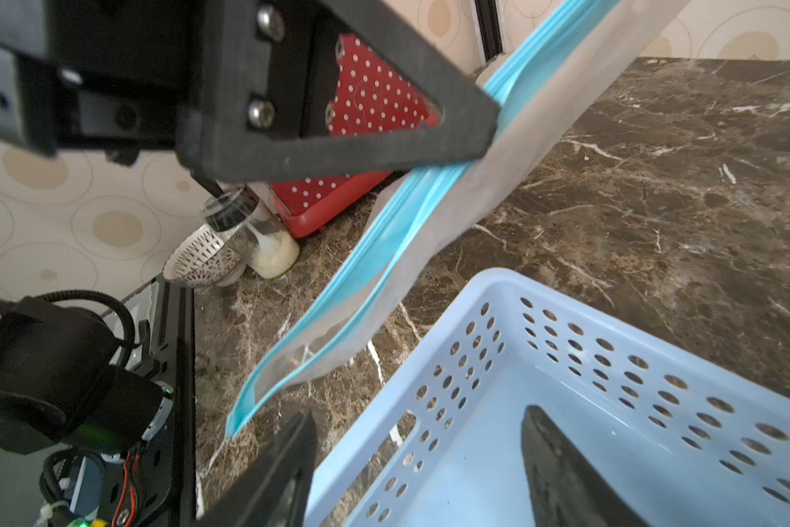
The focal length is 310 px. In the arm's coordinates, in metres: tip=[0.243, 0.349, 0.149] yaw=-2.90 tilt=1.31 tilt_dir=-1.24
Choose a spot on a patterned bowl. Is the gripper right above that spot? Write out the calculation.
Patterned bowl: at (204, 264)
Where the gripper would land: (498, 514)
Offset right in the picture ≈ -0.311 m
Offset up in the picture ≈ 0.235 m
Picture right, in the arm's axes = (cos(yaw), sin(yaw)) = (cos(-2.90), sin(-2.90)) = (-0.971, -0.239)
Picture up, in the arm's axes = (-sin(yaw), cos(yaw)) = (0.239, -0.971)
Move = offset right × picture right + offset up × picture up = -0.311 × (-0.971, -0.239) + 0.235 × (0.239, -0.971) = (0.358, -0.154) m
New position = tip + move = (0.243, 0.349) + (0.358, -0.154) = (0.601, 0.195) m
Distance to move = √(0.358² + (-0.154)²) = 0.390 m
Lined up (within 0.02 m)? 0.390 ≥ 0.02, so no
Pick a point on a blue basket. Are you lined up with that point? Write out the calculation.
Blue basket: at (710, 450)
Where the gripper would land: (498, 514)
Offset right in the picture ≈ 0.108 m
Offset up in the picture ≈ 0.012 m
Picture right, in the arm's axes = (cos(yaw), sin(yaw)) = (cos(-2.90), sin(-2.90)) = (-0.971, -0.239)
Picture up, in the arm's axes = (-sin(yaw), cos(yaw)) = (0.239, -0.971)
Move = offset right × picture right + offset up × picture up = 0.108 × (-0.971, -0.239) + 0.012 × (0.239, -0.971) = (-0.102, -0.037) m
New position = tip + move = (0.243, 0.349) + (-0.102, -0.037) = (0.141, 0.312) m
Distance to move = √((-0.102)² + (-0.037)²) = 0.109 m
Lined up (within 0.02 m)? 0.109 ≥ 0.02, so no
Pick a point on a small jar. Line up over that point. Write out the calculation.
Small jar: at (239, 216)
Where the gripper would land: (498, 514)
Offset right in the picture ≈ -0.235 m
Offset up in the picture ≈ 0.250 m
Picture right, in the arm's axes = (cos(yaw), sin(yaw)) = (cos(-2.90), sin(-2.90)) = (-0.971, -0.239)
Picture up, in the arm's axes = (-sin(yaw), cos(yaw)) = (0.239, -0.971)
Move = offset right × picture right + offset up × picture up = -0.235 × (-0.971, -0.239) + 0.250 × (0.239, -0.971) = (0.288, -0.187) m
New position = tip + move = (0.243, 0.349) + (0.288, -0.187) = (0.531, 0.162) m
Distance to move = √(0.288² + (-0.187)²) = 0.343 m
Lined up already (within 0.02 m)? 0.343 ≥ 0.02, so no
